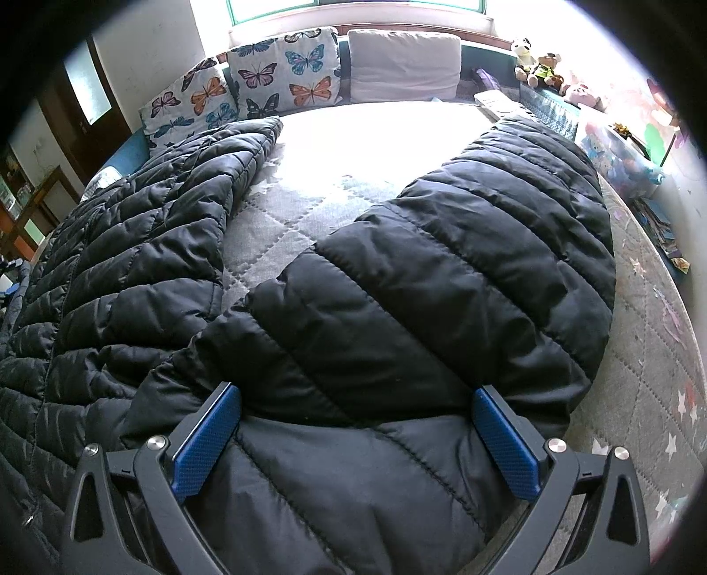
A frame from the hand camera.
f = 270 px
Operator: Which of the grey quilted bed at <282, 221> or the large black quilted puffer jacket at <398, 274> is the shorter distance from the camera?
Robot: the large black quilted puffer jacket
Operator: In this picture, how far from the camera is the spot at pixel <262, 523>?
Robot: about 6.3 cm
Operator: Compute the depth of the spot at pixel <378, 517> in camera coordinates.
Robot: about 6.6 cm
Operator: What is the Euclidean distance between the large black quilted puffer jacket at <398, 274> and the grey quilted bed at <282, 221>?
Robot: about 13.6 cm
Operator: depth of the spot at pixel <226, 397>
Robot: about 9.4 cm
